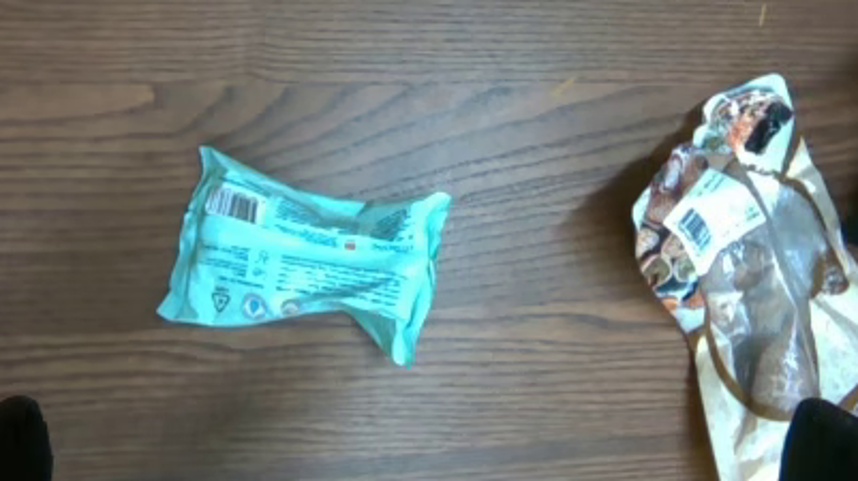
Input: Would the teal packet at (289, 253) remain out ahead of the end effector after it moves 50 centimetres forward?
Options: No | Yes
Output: No
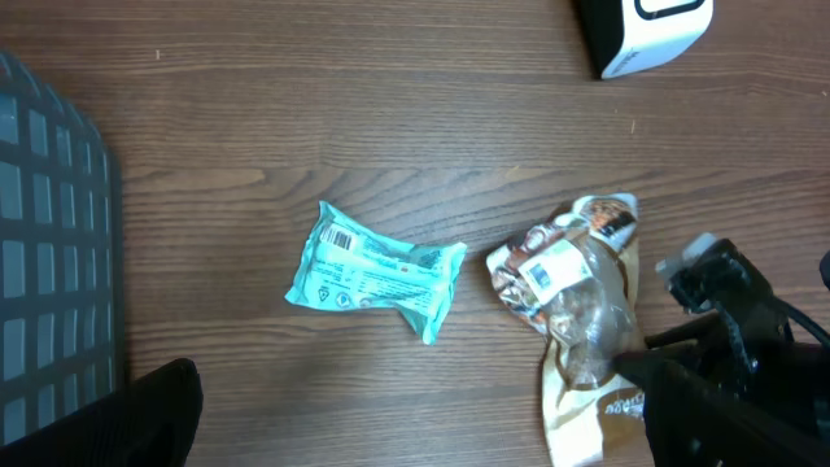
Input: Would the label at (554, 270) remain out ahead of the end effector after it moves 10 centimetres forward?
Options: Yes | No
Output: Yes
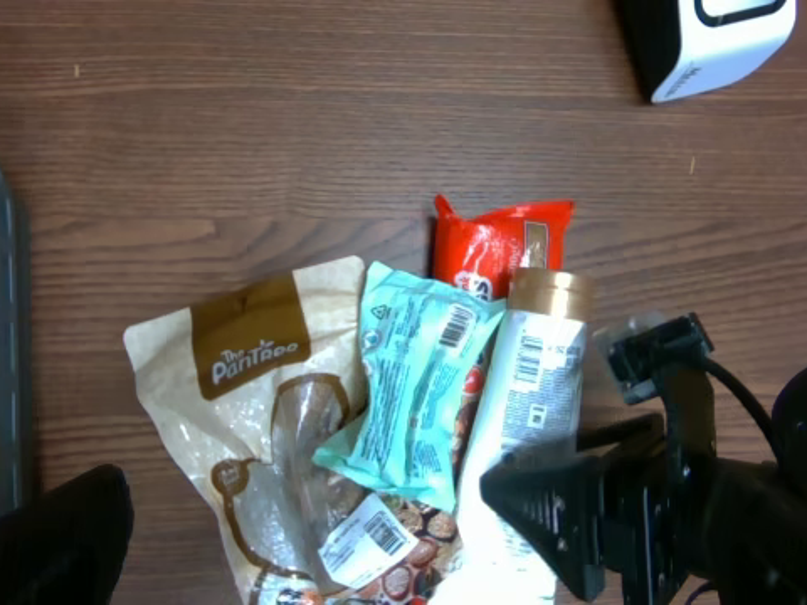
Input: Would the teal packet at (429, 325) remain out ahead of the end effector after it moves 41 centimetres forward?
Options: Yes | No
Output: No
